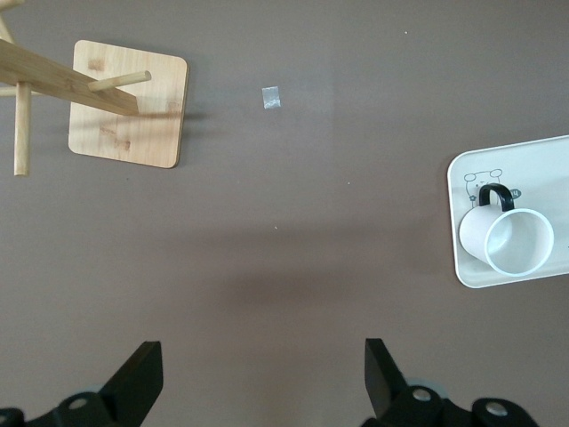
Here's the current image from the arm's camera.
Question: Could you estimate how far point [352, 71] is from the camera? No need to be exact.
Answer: Somewhere near 50 cm.

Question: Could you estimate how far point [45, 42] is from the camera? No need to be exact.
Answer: Somewhere near 49 cm.

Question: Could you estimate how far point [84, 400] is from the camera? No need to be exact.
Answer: Somewhere near 10 cm.

